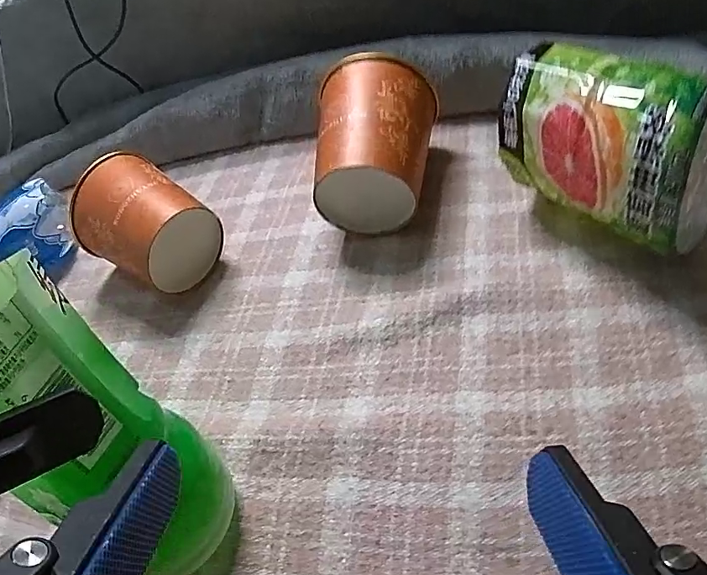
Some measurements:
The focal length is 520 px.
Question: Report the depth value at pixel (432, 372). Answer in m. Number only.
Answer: 0.205

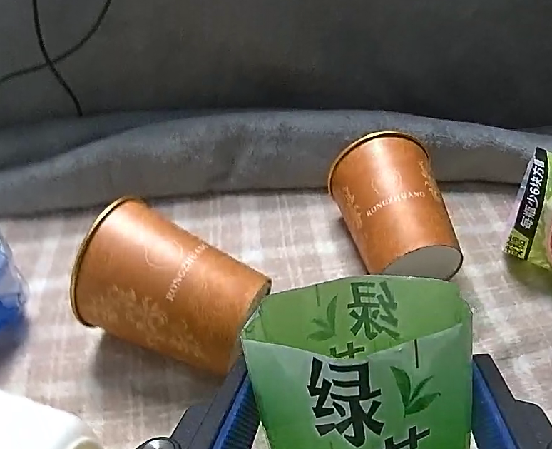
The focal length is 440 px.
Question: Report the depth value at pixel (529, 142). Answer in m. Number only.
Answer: 0.314

